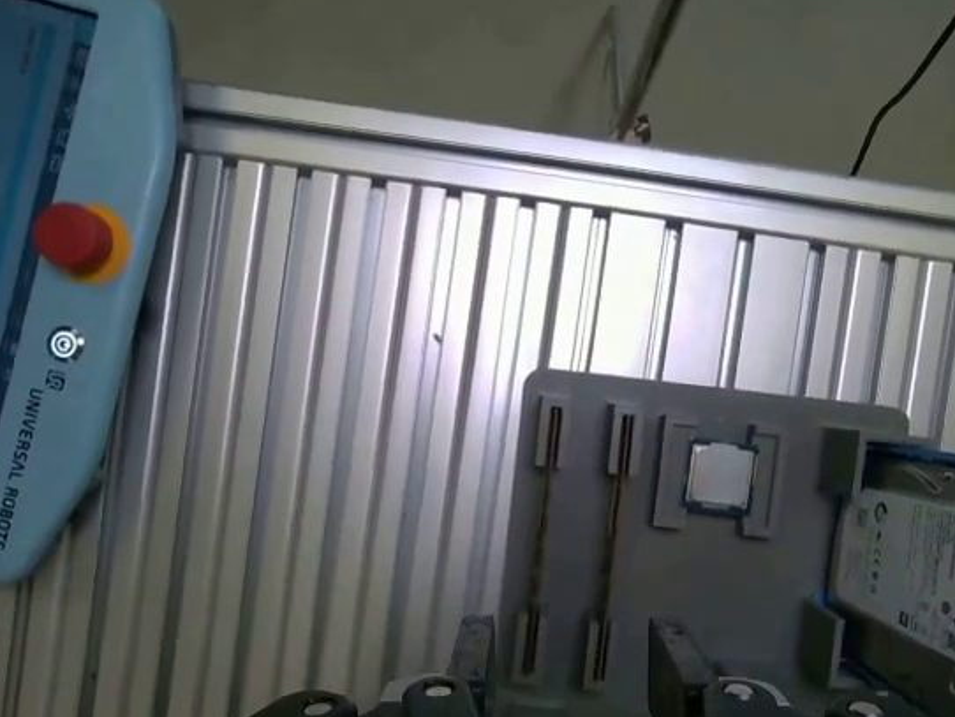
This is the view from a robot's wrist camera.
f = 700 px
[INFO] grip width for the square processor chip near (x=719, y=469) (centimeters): 3.4
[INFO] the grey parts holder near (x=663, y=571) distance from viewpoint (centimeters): 36.5
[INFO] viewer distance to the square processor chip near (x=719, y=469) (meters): 0.353
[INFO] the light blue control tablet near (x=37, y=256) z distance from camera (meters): 0.328
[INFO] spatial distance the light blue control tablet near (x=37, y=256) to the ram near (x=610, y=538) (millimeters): 312
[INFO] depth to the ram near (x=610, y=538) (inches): 14.3
